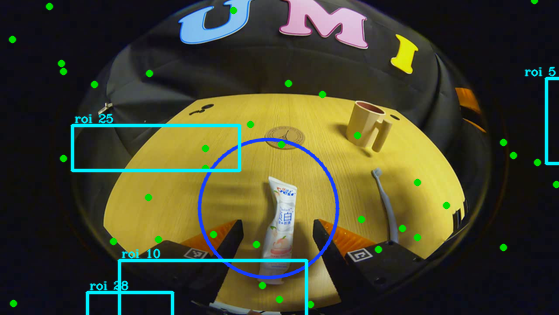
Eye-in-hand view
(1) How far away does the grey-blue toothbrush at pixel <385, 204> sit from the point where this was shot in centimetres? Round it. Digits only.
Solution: 17
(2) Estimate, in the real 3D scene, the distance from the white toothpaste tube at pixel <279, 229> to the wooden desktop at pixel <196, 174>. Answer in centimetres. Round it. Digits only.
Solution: 18
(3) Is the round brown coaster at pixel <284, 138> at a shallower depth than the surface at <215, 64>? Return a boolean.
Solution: true
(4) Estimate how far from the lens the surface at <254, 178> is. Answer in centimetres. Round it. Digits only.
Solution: 22
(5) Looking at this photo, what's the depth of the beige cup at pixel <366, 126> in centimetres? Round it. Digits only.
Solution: 25
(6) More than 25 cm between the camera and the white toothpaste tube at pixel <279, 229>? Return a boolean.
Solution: false
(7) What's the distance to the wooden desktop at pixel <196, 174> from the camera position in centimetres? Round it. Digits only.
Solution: 22
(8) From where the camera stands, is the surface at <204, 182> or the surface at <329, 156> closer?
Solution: surface at <204, 182>
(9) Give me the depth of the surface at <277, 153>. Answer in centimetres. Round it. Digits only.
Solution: 26
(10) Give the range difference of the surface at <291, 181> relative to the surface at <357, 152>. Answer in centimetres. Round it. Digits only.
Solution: -6
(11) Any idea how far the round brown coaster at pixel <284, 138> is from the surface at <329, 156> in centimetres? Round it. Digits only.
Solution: 11
